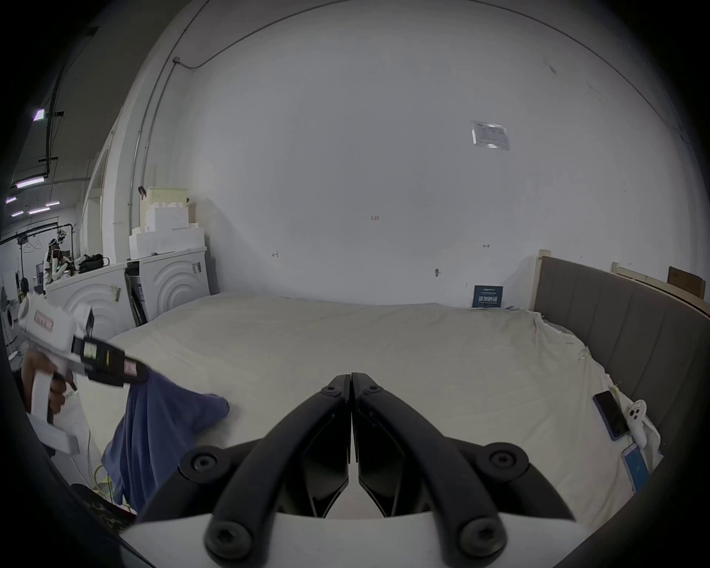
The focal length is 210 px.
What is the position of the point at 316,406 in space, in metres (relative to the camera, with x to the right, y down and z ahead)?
(-0.015, 0.048, 0.073)

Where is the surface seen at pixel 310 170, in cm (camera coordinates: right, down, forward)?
(-26.7, -67.4, 110.4)

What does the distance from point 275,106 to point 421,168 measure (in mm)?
1100

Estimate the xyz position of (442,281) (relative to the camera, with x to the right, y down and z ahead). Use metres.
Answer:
(0.465, -0.019, 1.067)

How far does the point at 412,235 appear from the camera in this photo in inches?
41.59

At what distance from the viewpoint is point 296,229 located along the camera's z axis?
1209 millimetres

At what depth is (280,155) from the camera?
3.680ft

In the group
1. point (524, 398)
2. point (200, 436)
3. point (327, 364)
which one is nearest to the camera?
point (200, 436)

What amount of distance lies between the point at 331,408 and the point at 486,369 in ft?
1.99

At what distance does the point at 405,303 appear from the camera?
1141 millimetres

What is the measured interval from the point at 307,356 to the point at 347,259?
669mm

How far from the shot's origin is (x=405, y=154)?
96.0 centimetres

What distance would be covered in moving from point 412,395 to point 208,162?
203.7 cm

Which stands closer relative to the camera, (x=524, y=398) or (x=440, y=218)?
(x=524, y=398)

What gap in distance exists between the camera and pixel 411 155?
95.4 cm

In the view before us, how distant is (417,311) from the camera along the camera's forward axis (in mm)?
989

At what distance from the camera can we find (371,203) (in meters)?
1.07

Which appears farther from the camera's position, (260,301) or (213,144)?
(213,144)

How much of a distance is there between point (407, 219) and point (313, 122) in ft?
2.75

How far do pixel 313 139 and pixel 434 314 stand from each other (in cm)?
118.8

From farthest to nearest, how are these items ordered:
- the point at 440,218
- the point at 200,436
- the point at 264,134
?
the point at 264,134 > the point at 440,218 > the point at 200,436

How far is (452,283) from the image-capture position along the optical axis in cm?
105.5

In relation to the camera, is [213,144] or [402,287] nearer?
[402,287]
